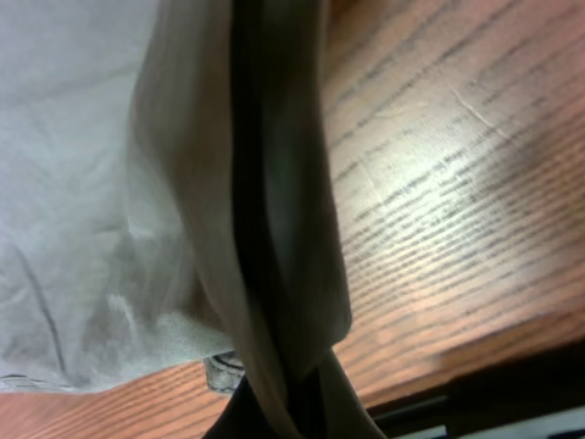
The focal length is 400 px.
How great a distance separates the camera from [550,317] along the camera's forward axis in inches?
6.17

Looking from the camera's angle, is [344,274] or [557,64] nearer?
[557,64]

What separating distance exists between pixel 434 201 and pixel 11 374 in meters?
0.26

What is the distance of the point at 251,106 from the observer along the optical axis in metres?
0.12

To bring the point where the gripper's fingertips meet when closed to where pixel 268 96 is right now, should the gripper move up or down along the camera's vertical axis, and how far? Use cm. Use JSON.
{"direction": "up", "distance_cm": 7.1}

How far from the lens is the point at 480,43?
0.353 feet

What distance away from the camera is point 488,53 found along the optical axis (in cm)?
10.9

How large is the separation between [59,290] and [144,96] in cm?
11.5

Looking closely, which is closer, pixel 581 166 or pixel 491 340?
pixel 581 166

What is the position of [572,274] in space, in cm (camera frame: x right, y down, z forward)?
(10.3, 2.0, 14.4)

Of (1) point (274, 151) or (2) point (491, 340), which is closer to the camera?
(1) point (274, 151)

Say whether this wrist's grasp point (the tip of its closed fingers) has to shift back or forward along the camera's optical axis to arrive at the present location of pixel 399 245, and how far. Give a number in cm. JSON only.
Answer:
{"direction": "forward", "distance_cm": 5.3}

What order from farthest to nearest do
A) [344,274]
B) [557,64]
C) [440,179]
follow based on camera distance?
[344,274] > [440,179] > [557,64]

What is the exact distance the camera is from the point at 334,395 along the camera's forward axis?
65 mm

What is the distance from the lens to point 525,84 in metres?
0.11

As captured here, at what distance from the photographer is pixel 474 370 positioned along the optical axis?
0.18 metres

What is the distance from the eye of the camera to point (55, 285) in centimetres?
19.0

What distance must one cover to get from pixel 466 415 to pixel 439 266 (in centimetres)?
7.1

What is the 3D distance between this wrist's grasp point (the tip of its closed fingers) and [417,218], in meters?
0.07

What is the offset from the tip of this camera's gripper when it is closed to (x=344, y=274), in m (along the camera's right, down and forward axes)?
(0.020, -0.013, 0.058)

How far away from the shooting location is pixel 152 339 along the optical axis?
0.639 ft

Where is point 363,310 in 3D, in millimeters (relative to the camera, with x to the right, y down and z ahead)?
(31, 39, 169)

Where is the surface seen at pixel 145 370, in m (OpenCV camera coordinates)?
(-0.080, 0.082, 0.215)

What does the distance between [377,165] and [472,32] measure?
0.152 ft

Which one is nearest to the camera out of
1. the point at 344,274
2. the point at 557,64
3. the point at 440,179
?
the point at 557,64

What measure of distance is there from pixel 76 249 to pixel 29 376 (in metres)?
0.12
